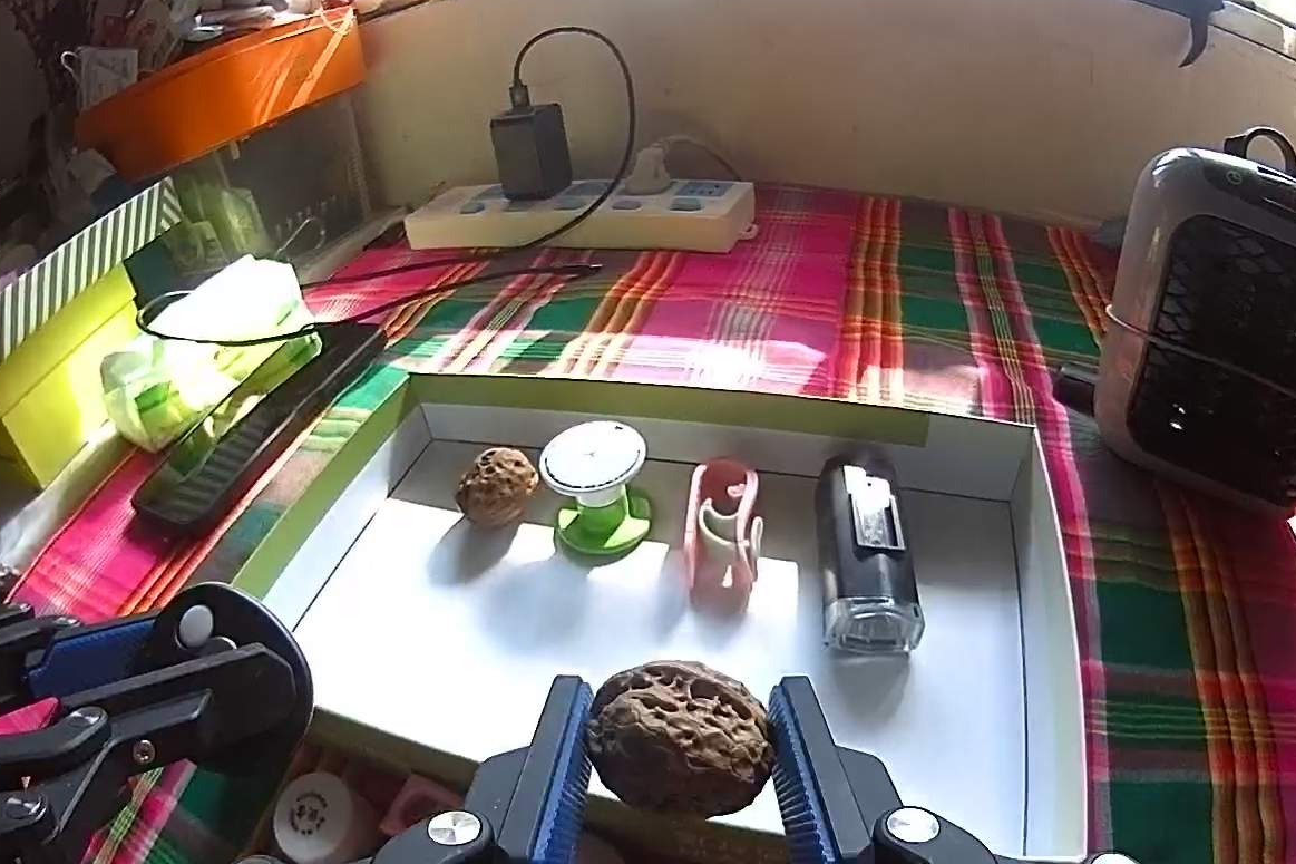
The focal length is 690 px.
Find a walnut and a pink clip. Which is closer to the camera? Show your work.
Walnut: pixel (675, 734), depth ≈ 9.9 cm
Pink clip: pixel (724, 533), depth ≈ 21.4 cm
Compare the depths: 9.9 < 21.4
Closer: walnut
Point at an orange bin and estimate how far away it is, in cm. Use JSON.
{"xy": [198, 105], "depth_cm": 33.6}
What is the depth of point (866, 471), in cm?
21.5
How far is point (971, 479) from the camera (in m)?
0.22
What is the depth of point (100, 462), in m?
0.32
